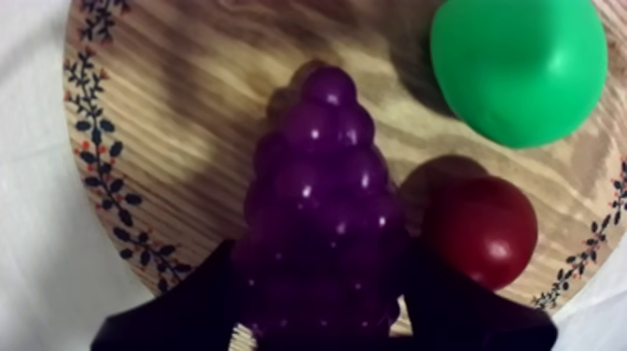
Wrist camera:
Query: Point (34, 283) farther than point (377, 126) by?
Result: 2.5 cm.
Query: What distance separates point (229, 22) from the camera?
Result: 13.1 cm.
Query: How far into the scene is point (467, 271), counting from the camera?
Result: 12.1 cm.
